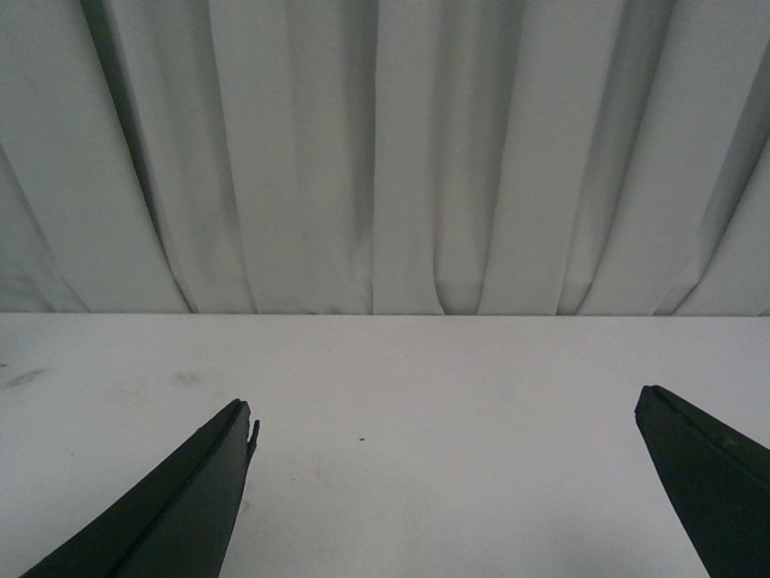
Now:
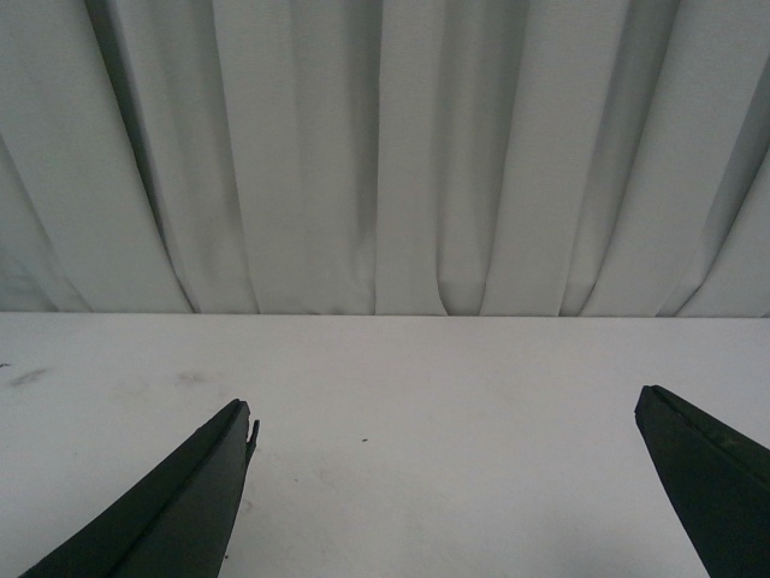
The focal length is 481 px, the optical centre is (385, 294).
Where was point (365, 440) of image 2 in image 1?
[362, 439]
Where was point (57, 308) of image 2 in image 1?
[54, 309]
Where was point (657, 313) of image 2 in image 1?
[654, 312]
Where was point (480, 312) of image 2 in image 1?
[478, 311]
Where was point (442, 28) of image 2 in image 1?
[438, 27]
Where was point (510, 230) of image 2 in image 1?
[507, 229]
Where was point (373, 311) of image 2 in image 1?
[371, 310]
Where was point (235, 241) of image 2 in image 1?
[232, 241]
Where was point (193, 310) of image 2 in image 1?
[190, 310]
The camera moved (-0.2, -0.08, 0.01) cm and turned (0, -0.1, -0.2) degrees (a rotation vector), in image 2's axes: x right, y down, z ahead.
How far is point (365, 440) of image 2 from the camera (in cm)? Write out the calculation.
In image 1: (362, 439)
Lens distortion: small
Corrected for the turn = (362, 439) rotated by (0, 0.1, 0.2) degrees = (362, 439)
Parallax in x = 362 - 365 = -3 px, too small to triangulate
Depth by eye: about 43.3 cm
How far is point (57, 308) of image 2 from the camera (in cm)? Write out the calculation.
In image 1: (54, 309)
Lens distortion: small
Corrected for the turn = (54, 309) rotated by (0, 0.1, 0.2) degrees = (55, 308)
Parallax in x = 55 - 57 = -2 px, too small to triangulate
Depth by eye: about 62.1 cm
